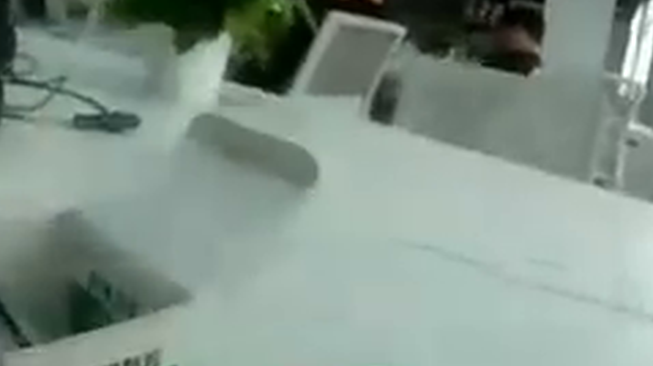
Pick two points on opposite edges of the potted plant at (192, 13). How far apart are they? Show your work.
True span: about 27.9 cm
Edges: (119, 17), (288, 8)
Span in pixels = sqrt((288 - 119)^2 + (17 - 8)^2) = 169 px
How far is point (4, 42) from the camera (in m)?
0.57
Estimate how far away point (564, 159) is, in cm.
109.4
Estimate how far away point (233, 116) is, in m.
0.97
